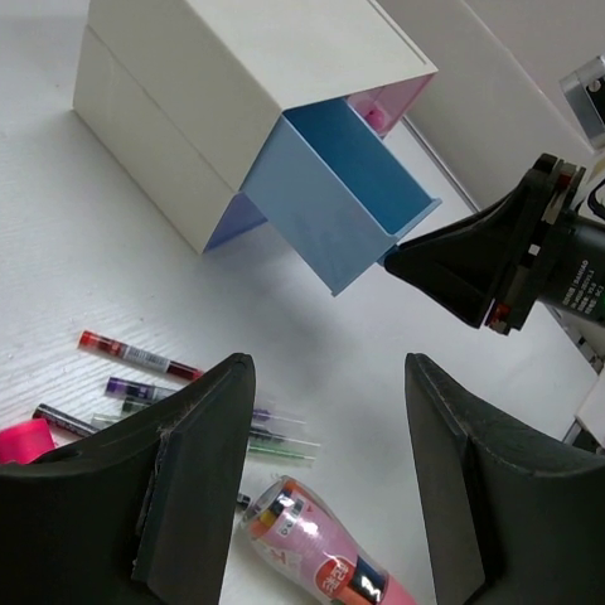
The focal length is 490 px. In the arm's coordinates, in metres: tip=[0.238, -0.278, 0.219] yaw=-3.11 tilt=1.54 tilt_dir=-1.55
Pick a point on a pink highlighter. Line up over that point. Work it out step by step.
Pink highlighter: at (295, 532)
Spot straight below the gripper: (160, 520)
Offset right in the image: about 0.071 m
Offset up in the image: about -0.006 m
Image right, in the arm's axes = (cos(yaw), sin(yaw)) = (cos(-3.11), sin(-3.11)) = (-1.000, -0.032)
Image up, in the arm's axes = (-sin(yaw), cos(yaw)) = (0.032, -1.000)
Move = offset right * image right + offset up * image up = 0.071 * (-1.000, -0.032) + (-0.006) * (0.032, -1.000) = (-0.071, 0.004) m
Goal = tip + move = (0.238, -0.278) + (-0.071, 0.004) = (0.167, -0.274) m
Length of the move = sqrt((-0.071)^2 + 0.004^2) = 0.071 m
Already lined up (within 0.02 m)? 0.071 >= 0.02, so no
